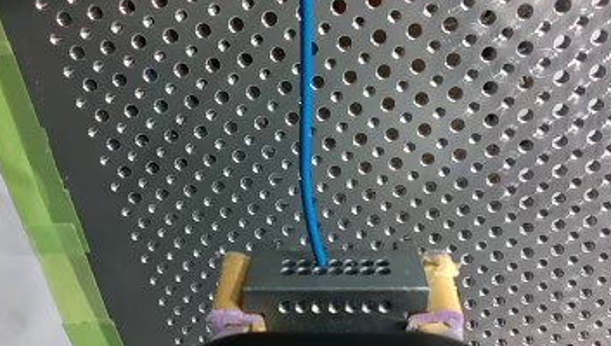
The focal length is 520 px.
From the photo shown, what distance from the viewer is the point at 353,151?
33.2 cm

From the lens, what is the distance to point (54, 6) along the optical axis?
1.028ft

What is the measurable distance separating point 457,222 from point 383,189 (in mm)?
56

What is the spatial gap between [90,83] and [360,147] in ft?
0.57

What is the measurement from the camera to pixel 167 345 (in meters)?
0.42

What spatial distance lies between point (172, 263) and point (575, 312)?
0.30 meters

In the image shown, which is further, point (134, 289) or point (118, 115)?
point (134, 289)

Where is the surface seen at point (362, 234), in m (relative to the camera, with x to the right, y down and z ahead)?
(0.040, 0.043, 0.364)

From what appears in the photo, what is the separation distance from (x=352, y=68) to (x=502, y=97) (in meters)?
0.09

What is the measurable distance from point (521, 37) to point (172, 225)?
10.08 inches

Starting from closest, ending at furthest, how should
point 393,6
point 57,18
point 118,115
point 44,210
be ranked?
1. point 393,6
2. point 57,18
3. point 118,115
4. point 44,210

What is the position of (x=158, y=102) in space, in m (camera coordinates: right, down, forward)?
(-0.092, -0.044, 0.334)

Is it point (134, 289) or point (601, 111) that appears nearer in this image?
point (601, 111)

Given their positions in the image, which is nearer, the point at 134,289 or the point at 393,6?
the point at 393,6

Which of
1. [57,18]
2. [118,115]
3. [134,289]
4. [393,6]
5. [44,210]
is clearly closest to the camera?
[393,6]

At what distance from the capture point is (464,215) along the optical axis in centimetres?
34.4

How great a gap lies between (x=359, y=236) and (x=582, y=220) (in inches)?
5.80

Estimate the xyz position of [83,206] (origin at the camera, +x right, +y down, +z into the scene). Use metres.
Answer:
(-0.154, 0.024, 0.372)

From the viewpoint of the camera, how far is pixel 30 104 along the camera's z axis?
34.2 centimetres

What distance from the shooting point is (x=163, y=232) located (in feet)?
1.25

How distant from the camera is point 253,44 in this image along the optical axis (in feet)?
1.02

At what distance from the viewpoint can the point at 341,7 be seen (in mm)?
299

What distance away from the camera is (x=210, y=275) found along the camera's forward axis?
389 millimetres
